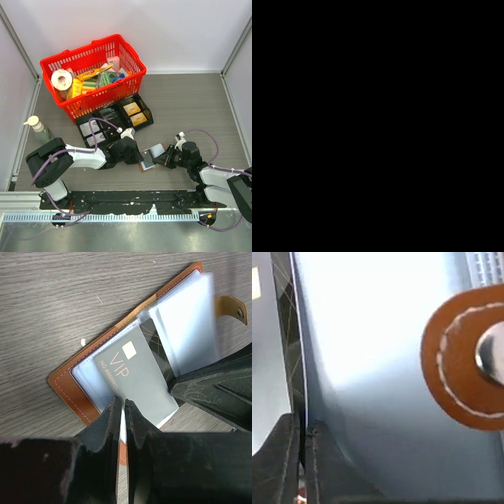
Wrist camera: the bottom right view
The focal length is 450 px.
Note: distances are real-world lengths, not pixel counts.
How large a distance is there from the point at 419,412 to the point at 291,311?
5.8 cm

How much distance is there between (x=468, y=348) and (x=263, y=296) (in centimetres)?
10.7

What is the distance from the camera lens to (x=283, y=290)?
0.144m

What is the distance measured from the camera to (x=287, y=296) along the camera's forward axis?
0.143m

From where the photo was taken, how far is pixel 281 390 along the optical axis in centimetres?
15.2

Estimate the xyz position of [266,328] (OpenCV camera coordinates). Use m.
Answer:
(-0.040, -0.017, 0.155)

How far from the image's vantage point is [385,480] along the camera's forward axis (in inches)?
4.77

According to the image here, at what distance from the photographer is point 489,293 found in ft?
0.210

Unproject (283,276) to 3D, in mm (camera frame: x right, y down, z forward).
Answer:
(-31, -33, 142)

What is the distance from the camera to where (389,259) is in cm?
10.8

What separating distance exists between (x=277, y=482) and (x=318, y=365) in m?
0.055

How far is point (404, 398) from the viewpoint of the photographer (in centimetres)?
11.3

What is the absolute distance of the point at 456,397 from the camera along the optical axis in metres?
0.064

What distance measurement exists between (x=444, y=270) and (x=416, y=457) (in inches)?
1.77

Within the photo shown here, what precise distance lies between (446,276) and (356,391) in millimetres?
43

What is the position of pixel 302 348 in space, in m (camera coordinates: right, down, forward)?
(-0.024, -0.009, 0.141)

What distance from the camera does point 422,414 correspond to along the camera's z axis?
0.109 m
